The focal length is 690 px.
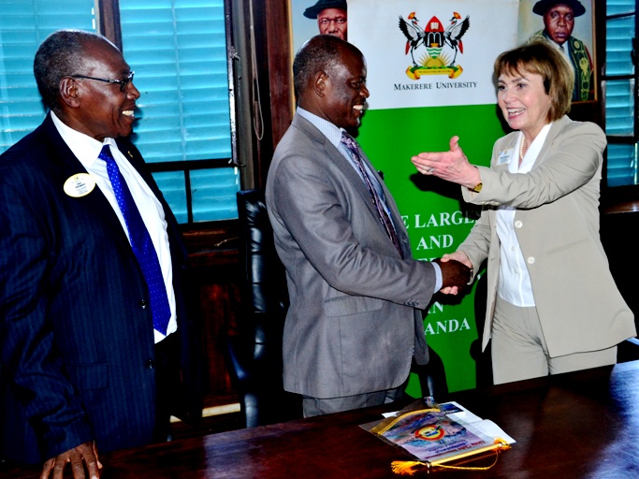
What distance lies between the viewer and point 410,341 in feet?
7.58

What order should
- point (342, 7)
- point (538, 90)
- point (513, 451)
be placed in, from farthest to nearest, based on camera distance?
point (342, 7)
point (538, 90)
point (513, 451)

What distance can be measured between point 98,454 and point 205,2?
8.50 ft

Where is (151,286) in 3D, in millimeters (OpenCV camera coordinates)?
(-482, 135, 1964)

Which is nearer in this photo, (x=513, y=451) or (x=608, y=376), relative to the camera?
(x=513, y=451)

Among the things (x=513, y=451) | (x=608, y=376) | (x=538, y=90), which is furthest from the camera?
(x=538, y=90)

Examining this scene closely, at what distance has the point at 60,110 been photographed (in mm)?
1934

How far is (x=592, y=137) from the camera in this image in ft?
7.55

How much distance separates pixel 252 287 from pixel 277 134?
112 centimetres

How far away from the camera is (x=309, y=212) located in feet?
6.97

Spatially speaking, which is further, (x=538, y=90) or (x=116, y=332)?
(x=538, y=90)

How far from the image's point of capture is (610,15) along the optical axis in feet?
14.5

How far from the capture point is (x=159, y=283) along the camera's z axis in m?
1.98

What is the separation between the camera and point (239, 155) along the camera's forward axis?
12.6 ft

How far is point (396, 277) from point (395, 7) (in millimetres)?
1582

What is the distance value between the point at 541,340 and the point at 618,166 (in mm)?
2700

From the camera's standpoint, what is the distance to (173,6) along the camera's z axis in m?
3.53

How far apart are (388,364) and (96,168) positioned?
1099mm

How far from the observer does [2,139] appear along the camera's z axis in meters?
3.36

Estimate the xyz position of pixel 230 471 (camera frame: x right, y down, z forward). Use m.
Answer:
(-0.20, 0.51, 1.51)

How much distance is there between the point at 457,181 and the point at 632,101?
9.44ft

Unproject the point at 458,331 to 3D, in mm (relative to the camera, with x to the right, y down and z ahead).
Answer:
(697, 460, 3440)
